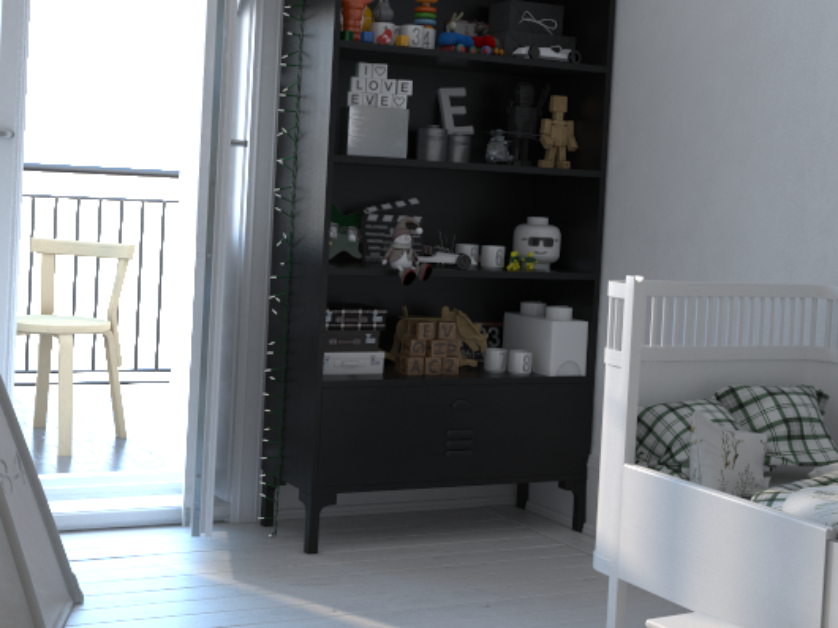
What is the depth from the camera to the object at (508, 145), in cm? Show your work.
Opposite edges: (446, 142), (574, 142)
True size parallel to the image plane ≈ 37.7 cm
Size in the image = 574 - 446 = 128 px
Focal length ≈ 1400 px
Depth = focal length * true size / size in the image = 1400 * 37.7 / 128 = 412.3 cm
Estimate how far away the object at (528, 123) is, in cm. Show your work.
Opposite edges: (532, 84), (514, 164)
True size parallel to the image plane ≈ 24.7 cm
Size in the image = sqrt((532 - 514)^2 + (164 - 84)^2) = 82 px
Depth = focal length * true size / size in the image = 1400 * 24.7 / 82 = 421.7 cm
